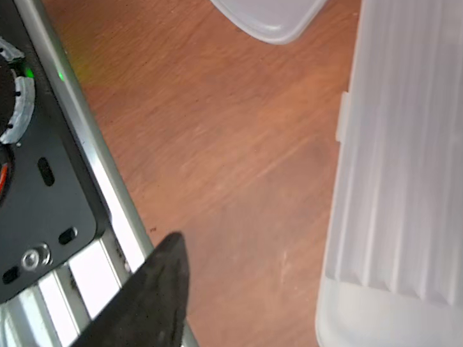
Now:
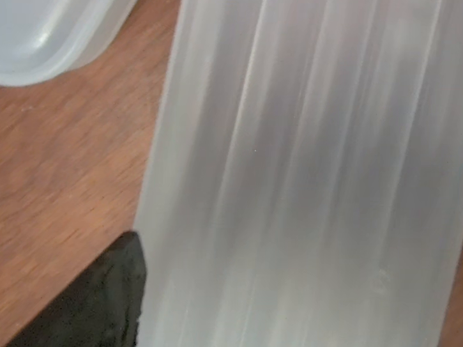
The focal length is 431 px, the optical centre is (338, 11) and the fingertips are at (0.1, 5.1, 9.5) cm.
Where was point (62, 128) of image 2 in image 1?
[274, 70]
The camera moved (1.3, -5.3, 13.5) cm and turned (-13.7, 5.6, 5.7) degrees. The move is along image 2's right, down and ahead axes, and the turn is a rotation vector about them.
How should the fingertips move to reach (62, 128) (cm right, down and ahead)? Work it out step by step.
Match in image 1: (274, 70)
Lens distortion: small
With the camera's turn undone = (274, 70) rotated by (13.7, -5.6, -5.7) degrees = (232, -25)
Disparity in x = 232 − 62 = 170 px
Pixels from centre = 232 − 338 = -106 px
Depth = (focal length × move right − pixels from centre × move ahead) / disparity = (431 × 1.3 − (-106) × 13.5) / 170 = (560.3 − (-1431)) / 170 = 1991.3 / 170 = 11.7 cm
Right of the camera ≈ -7.5 cm
Down from the camera ≈ 3.0 cm
From the fingertips = (right, down, depth) − fingertips = (-7.5, 3.0, 11.7) − (0.1, 5.1, 9.5) = (-7.6, -2.1, 2.2) cm
Between the fingers? no
